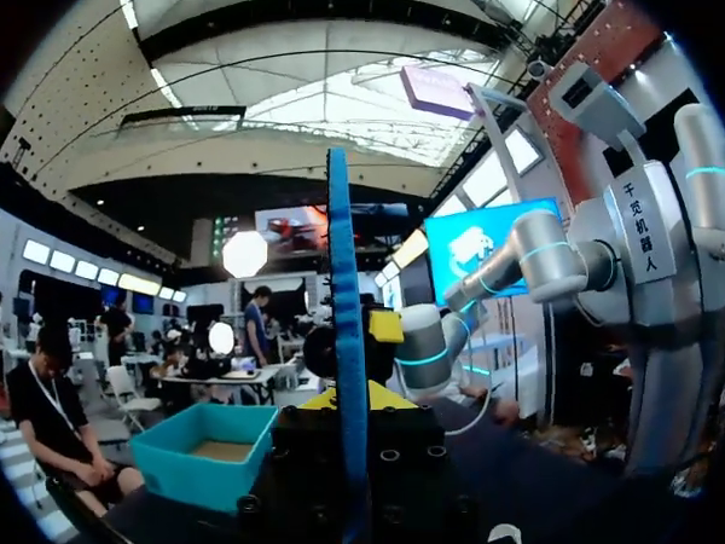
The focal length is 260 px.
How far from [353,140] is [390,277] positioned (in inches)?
164.47

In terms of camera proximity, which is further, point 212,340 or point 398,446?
point 212,340

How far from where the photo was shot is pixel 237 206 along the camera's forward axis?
6.095 meters

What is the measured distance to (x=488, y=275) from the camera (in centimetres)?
53.0

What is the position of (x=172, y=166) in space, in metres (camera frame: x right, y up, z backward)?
(-4.528, 2.595, -4.474)

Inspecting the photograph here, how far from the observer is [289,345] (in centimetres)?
454.9

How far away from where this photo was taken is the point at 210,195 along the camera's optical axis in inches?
215.53

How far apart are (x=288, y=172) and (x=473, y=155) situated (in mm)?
4141

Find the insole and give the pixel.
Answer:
[344, 349]

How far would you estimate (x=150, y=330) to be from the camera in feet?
13.882

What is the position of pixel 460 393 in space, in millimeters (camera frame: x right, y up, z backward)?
(636, -775, -1427)

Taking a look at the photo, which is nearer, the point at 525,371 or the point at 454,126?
the point at 525,371

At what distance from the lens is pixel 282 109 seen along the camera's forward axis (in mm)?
4297

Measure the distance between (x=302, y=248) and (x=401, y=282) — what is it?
300.3 centimetres

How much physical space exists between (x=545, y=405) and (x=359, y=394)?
7.276 feet

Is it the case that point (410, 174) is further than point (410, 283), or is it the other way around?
point (410, 283)

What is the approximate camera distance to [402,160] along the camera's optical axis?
569.7cm

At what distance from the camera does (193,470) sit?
28.6 cm
